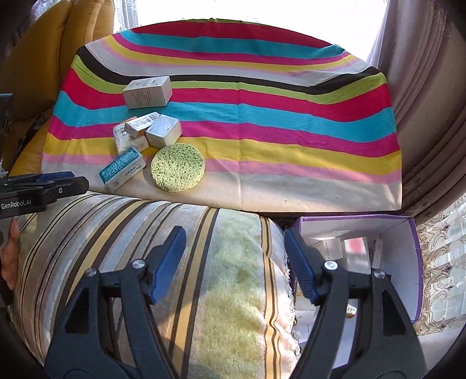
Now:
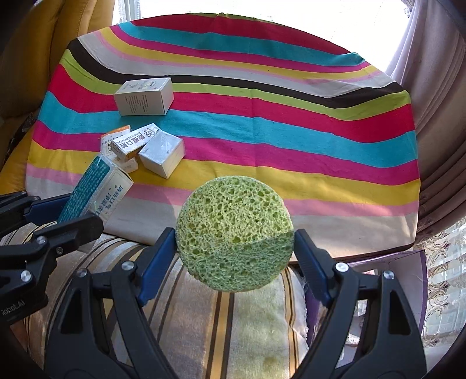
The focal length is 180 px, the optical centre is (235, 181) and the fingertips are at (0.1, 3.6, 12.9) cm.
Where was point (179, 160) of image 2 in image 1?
[178, 137]
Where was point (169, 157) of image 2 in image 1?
[169, 132]
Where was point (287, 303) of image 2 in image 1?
[264, 238]
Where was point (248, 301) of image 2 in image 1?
[226, 225]
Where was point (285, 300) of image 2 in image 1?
[261, 234]
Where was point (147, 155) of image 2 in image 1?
[152, 132]
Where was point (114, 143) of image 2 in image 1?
[127, 124]
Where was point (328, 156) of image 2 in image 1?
[304, 131]
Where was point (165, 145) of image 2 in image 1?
[166, 124]
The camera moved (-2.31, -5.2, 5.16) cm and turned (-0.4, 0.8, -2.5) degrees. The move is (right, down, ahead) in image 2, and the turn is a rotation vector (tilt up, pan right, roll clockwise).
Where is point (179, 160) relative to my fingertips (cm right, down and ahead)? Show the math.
Same point in image 1: (178, 137)
Lens distortion: too large to triangulate
Depth ≈ 22.7 cm
Right of the camera ≈ -7.3 cm
Down from the camera ≈ -2.8 cm
Offset = (right, down, depth) - fingertips = (-7.3, -2.8, 22.7) - (0.1, 3.6, 12.9) = (-7.4, -6.4, 9.8) cm
Between the fingers? no
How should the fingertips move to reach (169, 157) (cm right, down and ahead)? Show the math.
Same point in image 1: (169, 132)
Lens distortion: too large to triangulate
Depth ≈ 19.8 cm
Right of the camera ≈ -7.8 cm
Down from the camera ≈ -2.8 cm
Offset = (right, down, depth) - fingertips = (-7.8, -2.8, 19.8) - (0.1, 3.6, 12.9) = (-7.9, -6.4, 6.9) cm
Between the fingers? no
